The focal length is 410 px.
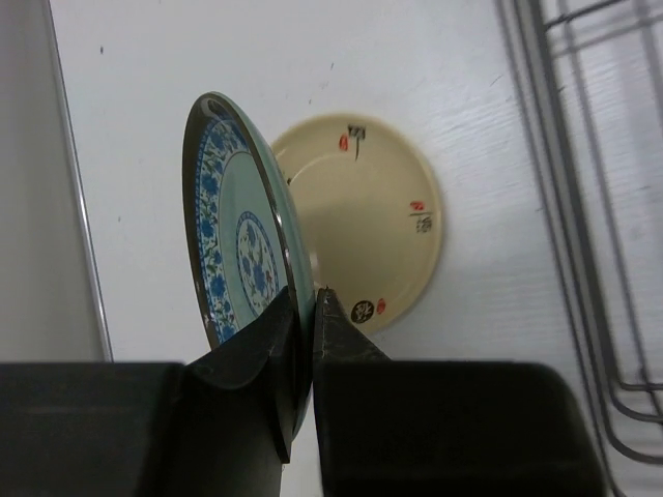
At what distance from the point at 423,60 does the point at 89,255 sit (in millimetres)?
376

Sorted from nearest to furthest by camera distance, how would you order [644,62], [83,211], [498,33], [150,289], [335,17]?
[644,62] → [498,33] → [335,17] → [150,289] → [83,211]

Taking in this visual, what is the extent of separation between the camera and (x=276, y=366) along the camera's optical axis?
78mm

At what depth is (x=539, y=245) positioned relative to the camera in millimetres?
233

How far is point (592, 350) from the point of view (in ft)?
0.734

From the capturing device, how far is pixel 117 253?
0.403 m

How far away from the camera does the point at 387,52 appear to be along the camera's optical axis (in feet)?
0.878

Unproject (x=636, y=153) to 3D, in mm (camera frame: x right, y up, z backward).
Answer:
(164, 52, -210)

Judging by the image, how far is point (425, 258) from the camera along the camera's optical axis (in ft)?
0.862

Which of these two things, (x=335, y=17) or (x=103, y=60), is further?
(x=103, y=60)

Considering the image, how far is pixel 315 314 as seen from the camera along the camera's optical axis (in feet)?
0.394

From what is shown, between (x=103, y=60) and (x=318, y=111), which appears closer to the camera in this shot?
(x=318, y=111)

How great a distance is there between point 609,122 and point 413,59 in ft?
0.388

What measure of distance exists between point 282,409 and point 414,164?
207 mm

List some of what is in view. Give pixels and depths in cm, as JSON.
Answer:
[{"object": "cream plate", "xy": [363, 223], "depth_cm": 28.0}, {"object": "teal plate", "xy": [238, 249], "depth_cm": 20.5}]

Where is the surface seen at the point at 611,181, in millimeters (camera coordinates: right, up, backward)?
(154, 38, -215)

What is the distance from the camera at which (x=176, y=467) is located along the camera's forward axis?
0.037 meters

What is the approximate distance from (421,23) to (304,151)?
0.370 ft
